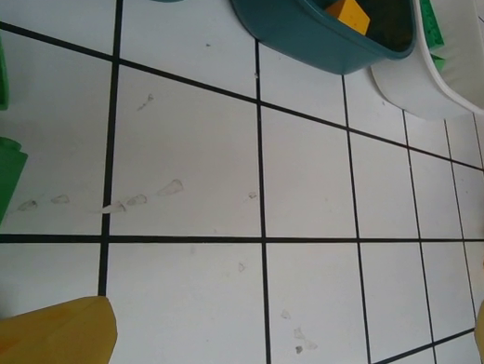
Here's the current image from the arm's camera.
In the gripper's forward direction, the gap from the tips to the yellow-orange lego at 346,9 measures 27.4 centimeters.
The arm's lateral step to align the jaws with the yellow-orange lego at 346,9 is 4.5 centimeters right.
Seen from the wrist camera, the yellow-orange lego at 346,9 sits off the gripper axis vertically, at 6.5 centimeters up.
